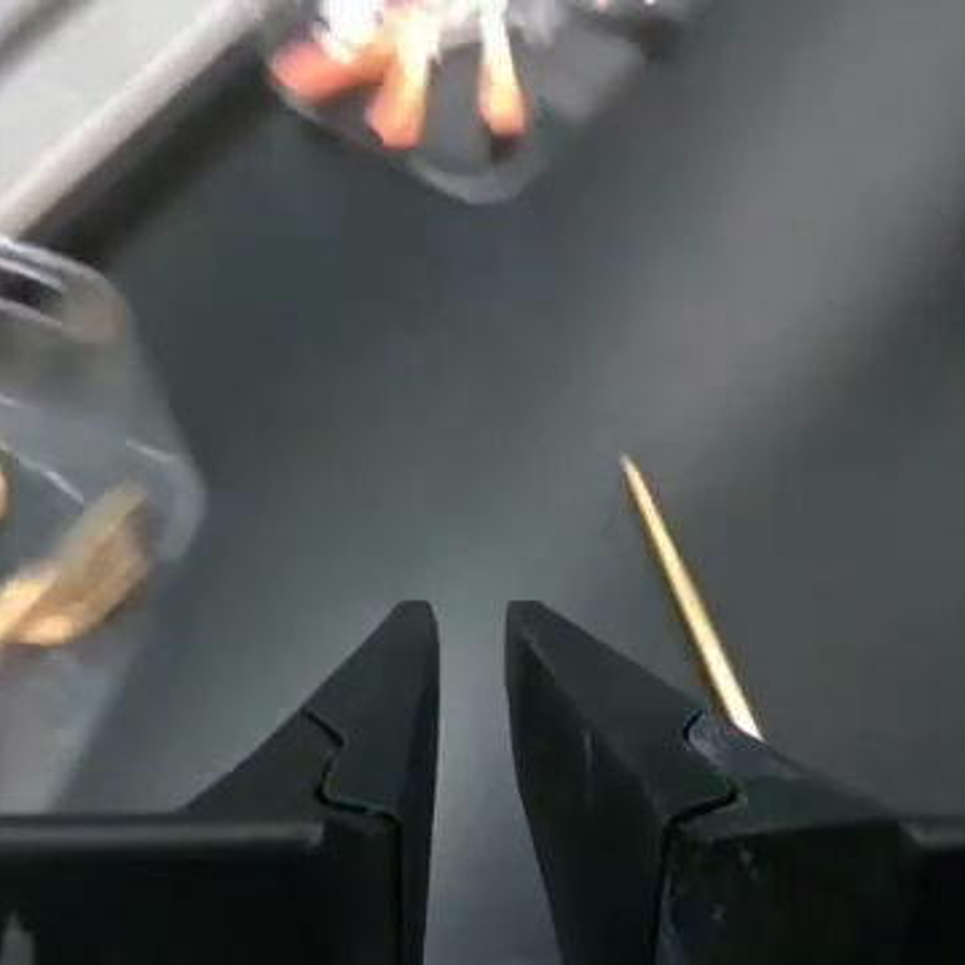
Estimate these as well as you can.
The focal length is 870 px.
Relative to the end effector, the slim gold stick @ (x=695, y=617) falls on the right.
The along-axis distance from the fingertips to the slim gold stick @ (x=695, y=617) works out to 0.17 metres.
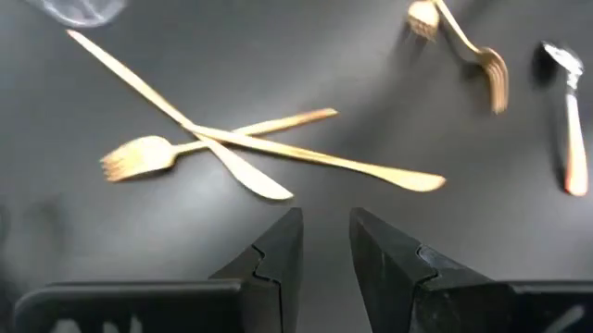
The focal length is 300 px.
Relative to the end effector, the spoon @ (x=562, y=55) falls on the right.
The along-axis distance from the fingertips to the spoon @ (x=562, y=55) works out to 0.25 metres.
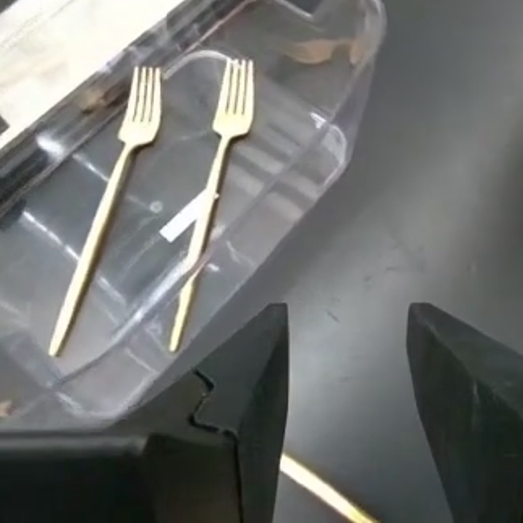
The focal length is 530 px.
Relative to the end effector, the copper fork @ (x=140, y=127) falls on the left.
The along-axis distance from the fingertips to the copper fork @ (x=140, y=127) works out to 0.25 metres.
